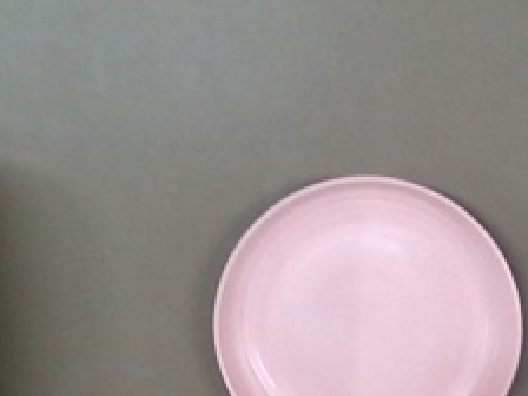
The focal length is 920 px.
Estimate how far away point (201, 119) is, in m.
0.602
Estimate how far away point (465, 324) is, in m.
0.608
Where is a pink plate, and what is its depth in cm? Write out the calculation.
Location: (366, 321)
Edges: (215, 327), (522, 327)
Apparent span = 522 - 215 = 307 px
Physical span: about 20.1 cm
Depth = focal length * physical span / apparent span = 920 * 20.1 / 307 = 60.2 cm
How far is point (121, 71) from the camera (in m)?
0.600
